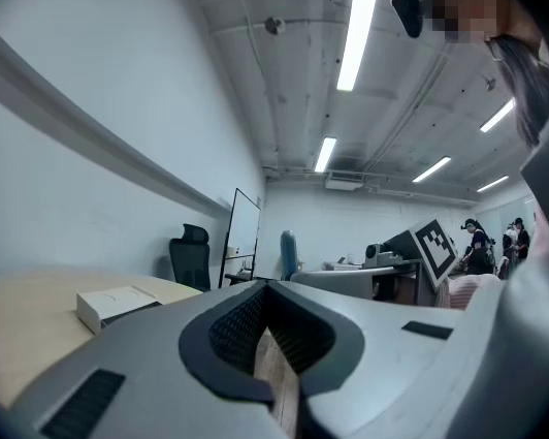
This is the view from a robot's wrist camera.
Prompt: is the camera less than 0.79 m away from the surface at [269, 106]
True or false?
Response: false

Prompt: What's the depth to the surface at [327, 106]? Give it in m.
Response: 2.127

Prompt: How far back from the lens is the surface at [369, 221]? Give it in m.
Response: 4.043

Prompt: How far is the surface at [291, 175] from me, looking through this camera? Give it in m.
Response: 4.193

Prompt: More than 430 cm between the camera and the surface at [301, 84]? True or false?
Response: false

